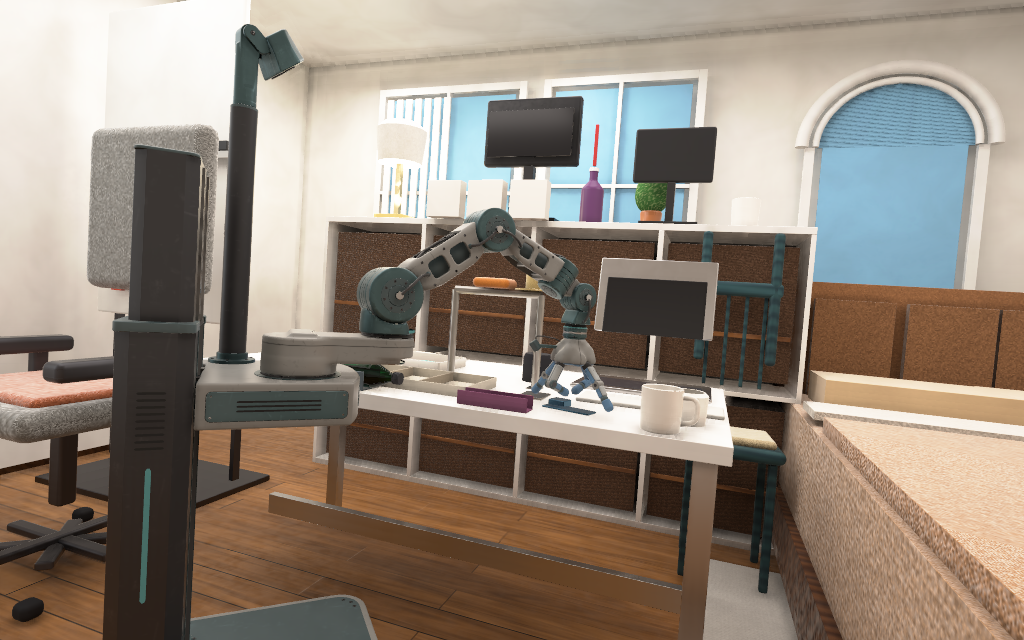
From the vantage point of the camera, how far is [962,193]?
2.917 meters

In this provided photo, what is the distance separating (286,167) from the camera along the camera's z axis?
4247 millimetres

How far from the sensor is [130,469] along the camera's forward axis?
86.4cm

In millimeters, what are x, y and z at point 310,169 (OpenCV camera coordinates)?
(-1600, -1195, 4402)

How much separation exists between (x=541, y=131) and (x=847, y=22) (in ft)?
6.437

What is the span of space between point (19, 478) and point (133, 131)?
1.774 metres

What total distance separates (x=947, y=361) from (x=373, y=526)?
246.3 centimetres

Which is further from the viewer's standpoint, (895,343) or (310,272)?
(310,272)

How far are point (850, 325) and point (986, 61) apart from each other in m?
1.756

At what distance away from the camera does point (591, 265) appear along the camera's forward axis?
262.2 centimetres

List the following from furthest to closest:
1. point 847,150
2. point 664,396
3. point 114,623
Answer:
point 847,150 → point 664,396 → point 114,623

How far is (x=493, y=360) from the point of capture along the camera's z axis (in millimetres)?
2888

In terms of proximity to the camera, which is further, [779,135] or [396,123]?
[779,135]

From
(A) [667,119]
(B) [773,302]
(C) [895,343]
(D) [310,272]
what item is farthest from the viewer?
(D) [310,272]

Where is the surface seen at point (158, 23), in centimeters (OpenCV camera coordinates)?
(-164.6, -138.1, 258.1)

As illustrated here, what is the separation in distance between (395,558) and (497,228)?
57.81 inches

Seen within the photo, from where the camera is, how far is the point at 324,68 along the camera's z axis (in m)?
4.341

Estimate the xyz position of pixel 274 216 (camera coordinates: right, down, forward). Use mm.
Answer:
(-1788, -779, 4173)

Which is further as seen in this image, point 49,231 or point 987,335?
point 49,231

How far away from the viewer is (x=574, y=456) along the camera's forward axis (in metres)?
2.666

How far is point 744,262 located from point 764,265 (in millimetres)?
81

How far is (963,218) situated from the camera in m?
2.981

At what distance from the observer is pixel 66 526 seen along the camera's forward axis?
1.976 m
